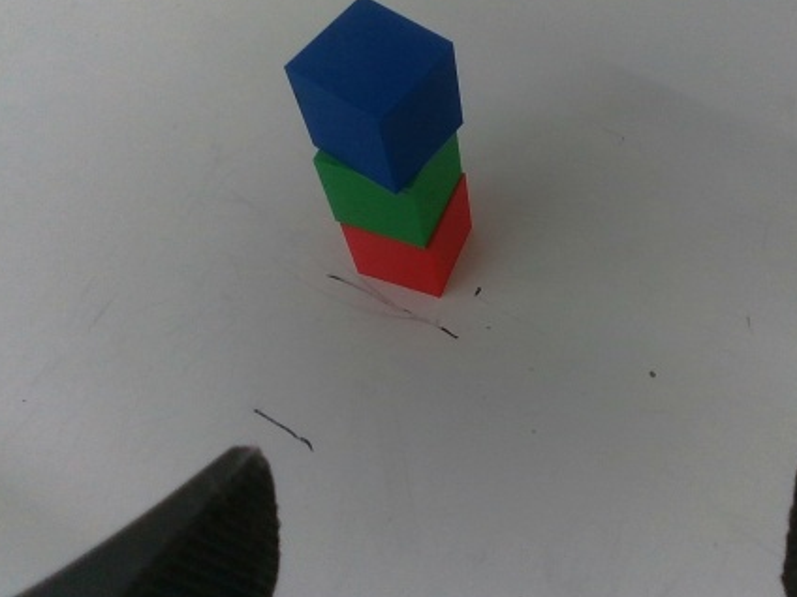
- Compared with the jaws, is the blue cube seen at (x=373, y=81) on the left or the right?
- Left
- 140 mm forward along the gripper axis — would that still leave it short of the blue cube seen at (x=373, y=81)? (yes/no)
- Yes
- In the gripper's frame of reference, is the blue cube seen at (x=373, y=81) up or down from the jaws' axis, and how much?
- 30 mm up
